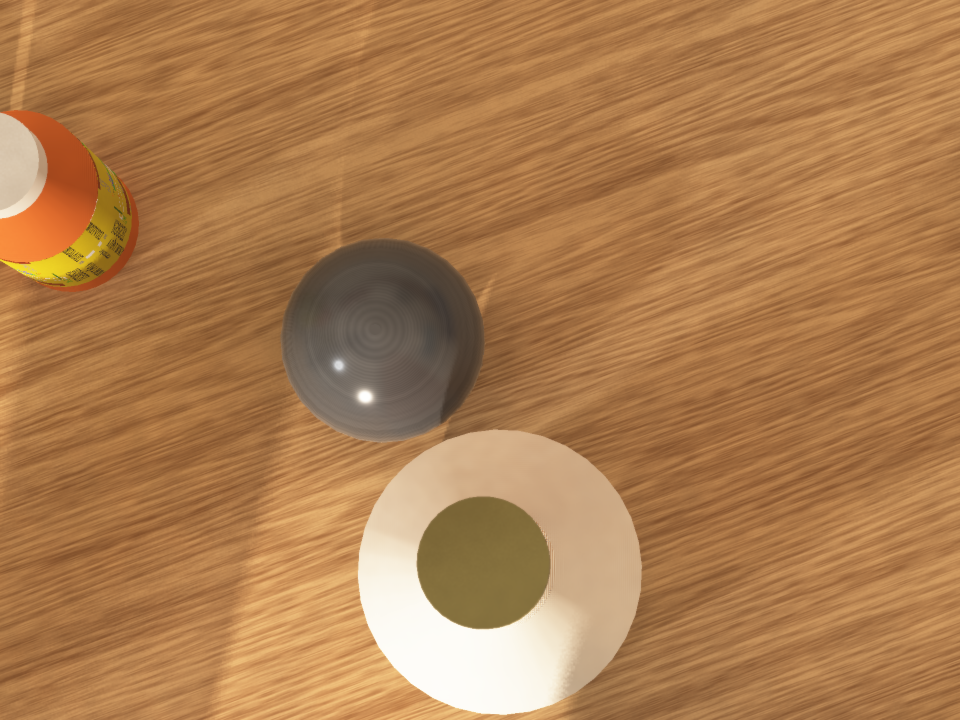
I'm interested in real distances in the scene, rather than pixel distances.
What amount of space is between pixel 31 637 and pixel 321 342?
15.3cm

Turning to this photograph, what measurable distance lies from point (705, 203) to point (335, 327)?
144 mm

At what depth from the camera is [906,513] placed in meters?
0.91

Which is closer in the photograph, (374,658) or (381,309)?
(381,309)

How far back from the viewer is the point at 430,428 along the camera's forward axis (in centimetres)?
88.0

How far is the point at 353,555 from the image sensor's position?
2.997 feet

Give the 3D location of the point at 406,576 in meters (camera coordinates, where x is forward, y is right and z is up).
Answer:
(0.691, -0.019, -0.055)

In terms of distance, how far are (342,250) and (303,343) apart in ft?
0.11

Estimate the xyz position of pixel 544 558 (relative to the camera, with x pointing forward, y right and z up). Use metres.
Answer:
(0.611, 0.015, -0.045)

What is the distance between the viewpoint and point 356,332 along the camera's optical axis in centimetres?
85.4

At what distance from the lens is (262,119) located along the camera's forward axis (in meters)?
0.93

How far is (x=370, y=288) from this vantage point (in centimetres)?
85.7

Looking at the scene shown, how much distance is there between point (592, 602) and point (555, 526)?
2.7 cm

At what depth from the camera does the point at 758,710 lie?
0.90m

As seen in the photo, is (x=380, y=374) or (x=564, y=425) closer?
(x=380, y=374)

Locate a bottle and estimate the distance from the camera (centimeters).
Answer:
(499,572), 61.1 centimeters

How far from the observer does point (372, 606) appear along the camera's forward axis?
71.9 centimetres

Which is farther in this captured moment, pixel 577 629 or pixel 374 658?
pixel 374 658
